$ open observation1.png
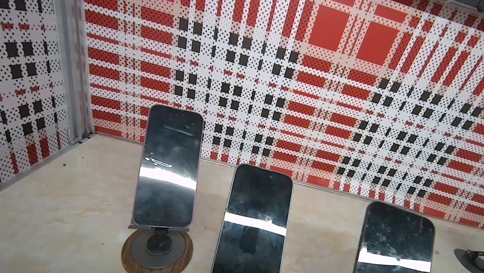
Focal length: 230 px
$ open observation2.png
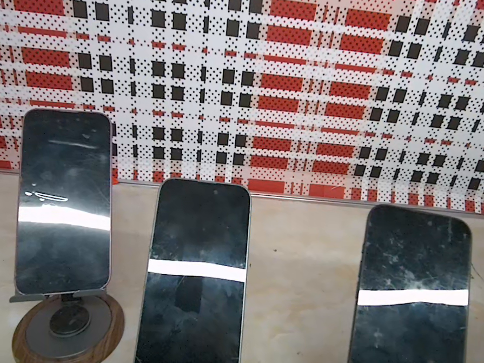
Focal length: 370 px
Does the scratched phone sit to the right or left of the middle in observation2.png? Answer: left
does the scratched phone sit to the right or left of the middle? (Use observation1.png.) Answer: left
